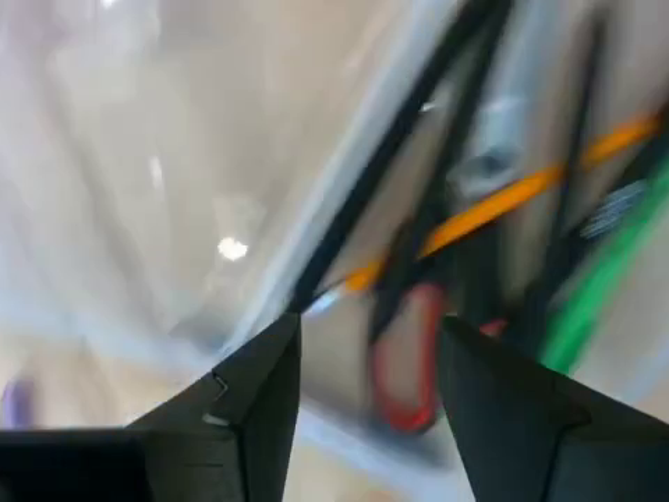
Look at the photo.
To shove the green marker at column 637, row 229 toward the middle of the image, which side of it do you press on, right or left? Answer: right
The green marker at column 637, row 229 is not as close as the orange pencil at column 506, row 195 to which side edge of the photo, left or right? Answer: left
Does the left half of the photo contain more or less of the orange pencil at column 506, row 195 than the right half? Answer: less
